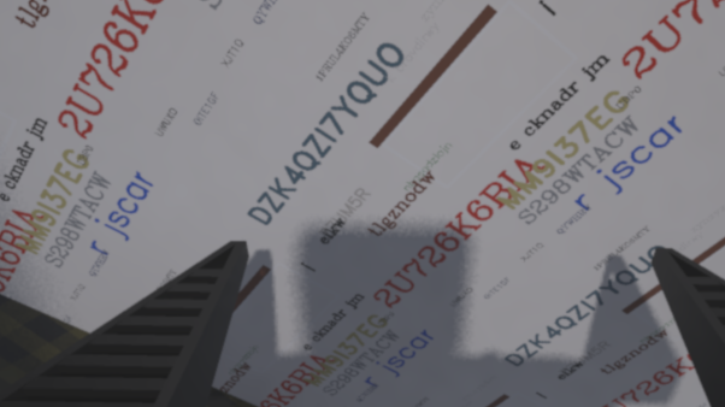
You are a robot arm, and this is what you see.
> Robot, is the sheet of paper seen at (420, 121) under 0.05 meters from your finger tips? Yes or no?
Yes.
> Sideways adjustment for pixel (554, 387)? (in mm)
Probably 37 millimeters right.
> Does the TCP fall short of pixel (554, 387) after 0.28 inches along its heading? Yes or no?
Yes.
